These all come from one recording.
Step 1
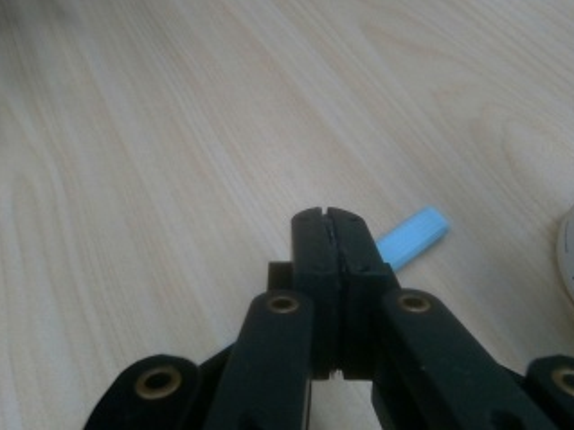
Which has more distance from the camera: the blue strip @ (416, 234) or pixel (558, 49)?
pixel (558, 49)

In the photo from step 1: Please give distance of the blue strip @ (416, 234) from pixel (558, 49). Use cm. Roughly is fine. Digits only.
14

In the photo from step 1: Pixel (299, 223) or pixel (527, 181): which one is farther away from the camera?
pixel (527, 181)

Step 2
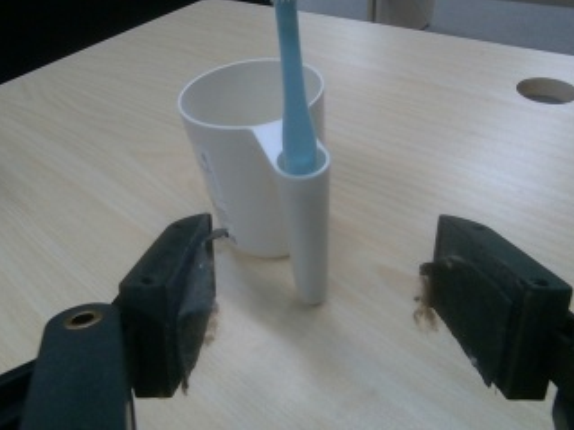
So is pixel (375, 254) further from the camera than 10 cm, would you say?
Yes

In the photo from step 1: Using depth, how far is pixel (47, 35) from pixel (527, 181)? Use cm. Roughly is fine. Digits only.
24

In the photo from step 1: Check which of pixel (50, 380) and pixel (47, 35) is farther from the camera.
pixel (47, 35)

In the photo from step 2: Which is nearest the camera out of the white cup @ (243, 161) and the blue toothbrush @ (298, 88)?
blue toothbrush

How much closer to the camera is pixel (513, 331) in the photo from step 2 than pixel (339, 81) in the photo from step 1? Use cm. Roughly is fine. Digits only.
11

